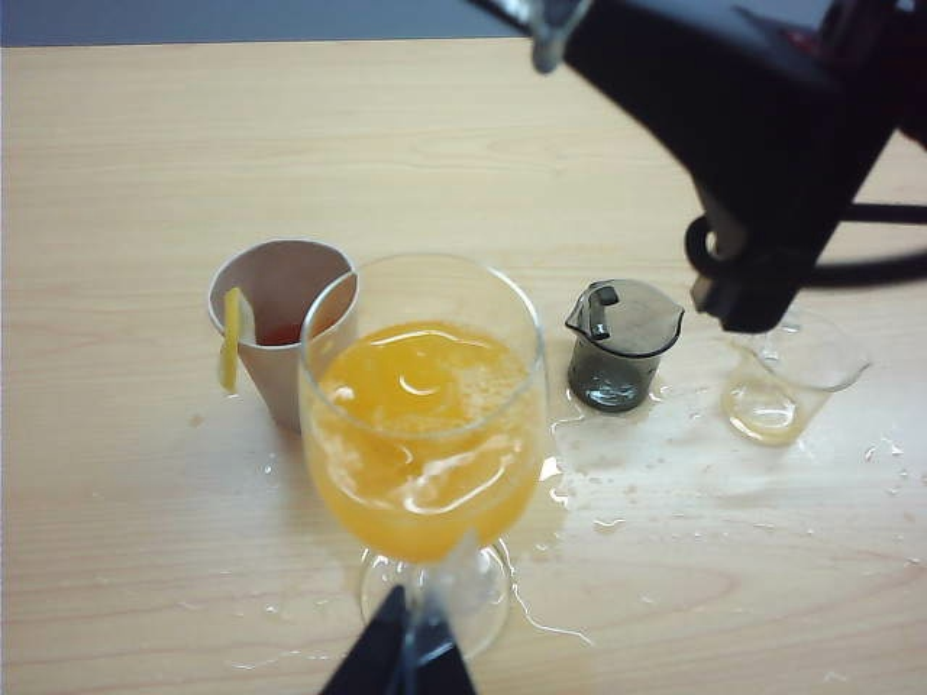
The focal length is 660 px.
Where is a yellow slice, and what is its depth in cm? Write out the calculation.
Location: (239, 317)
Edges: (233, 393), (241, 292)
Size in the image = sqrt((241 - 233)^2 + (393 - 292)^2) = 101 px
Real size: about 4.7 cm
Depth = focal length * real size / size in the image = 660 * 4.7 / 101 = 30.7 cm
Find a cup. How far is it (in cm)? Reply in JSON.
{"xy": [806, 361], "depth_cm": 42.6}
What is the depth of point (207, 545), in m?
0.34
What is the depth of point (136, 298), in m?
0.44
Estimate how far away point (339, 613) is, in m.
0.32
